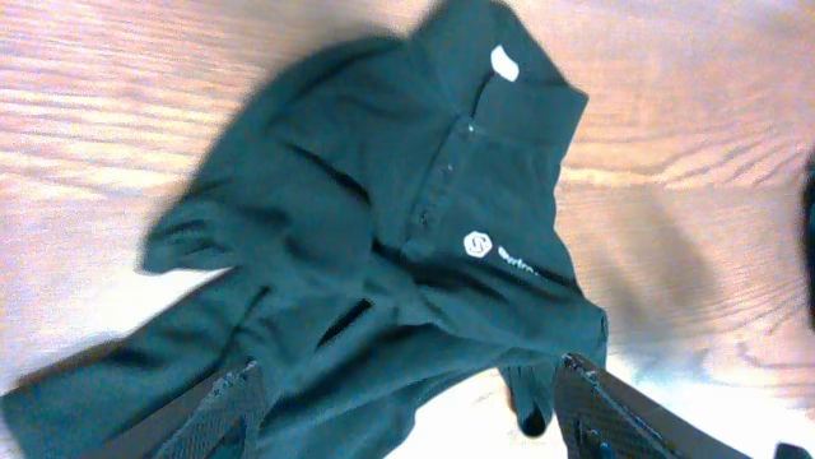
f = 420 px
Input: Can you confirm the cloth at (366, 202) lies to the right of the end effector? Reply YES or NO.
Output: NO
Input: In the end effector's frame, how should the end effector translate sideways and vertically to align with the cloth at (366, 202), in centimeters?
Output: 3.4 cm left and 4.7 cm down
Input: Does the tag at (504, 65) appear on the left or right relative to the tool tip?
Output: right
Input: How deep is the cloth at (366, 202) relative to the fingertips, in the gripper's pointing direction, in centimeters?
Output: roughly 22.0 cm
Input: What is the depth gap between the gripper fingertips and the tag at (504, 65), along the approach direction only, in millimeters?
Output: roughly 337 mm
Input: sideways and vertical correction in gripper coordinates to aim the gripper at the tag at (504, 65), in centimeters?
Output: 8.6 cm right and 4.1 cm up
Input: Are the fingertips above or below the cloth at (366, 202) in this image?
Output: below
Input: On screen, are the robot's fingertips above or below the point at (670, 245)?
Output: below
